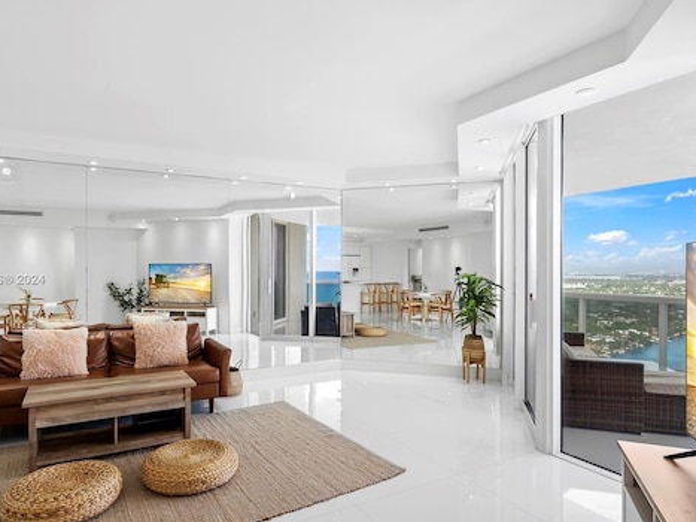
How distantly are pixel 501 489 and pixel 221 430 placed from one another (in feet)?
7.73

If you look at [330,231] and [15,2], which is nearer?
[15,2]

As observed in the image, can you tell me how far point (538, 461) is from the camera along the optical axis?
130 inches

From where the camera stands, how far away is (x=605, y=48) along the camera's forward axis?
2.72 meters

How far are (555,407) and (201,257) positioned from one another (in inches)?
172

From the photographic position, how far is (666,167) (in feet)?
9.49

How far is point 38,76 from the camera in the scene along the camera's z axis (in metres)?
3.21

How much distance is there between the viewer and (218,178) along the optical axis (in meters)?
5.70

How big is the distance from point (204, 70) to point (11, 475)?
3154 mm

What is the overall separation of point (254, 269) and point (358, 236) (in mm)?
1707

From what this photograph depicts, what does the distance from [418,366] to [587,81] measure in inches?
166

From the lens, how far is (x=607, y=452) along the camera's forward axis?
331cm

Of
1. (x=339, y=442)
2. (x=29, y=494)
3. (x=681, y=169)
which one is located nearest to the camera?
(x=29, y=494)

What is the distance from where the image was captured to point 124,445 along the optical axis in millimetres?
3260

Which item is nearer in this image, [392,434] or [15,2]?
[15,2]

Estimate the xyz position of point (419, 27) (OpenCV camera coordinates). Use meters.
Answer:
(0.41, -1.34, 2.62)

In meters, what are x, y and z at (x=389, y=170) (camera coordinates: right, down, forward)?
(0.57, -1.25, 6.21)

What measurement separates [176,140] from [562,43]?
3851mm

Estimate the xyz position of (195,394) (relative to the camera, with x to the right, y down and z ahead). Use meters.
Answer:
(-1.51, 1.33, 4.22)

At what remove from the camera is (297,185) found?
6.20 metres

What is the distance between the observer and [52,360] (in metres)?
3.81

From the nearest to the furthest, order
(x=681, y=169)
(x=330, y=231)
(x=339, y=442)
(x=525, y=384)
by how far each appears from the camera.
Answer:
(x=681, y=169) → (x=339, y=442) → (x=525, y=384) → (x=330, y=231)

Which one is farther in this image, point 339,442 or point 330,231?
point 330,231
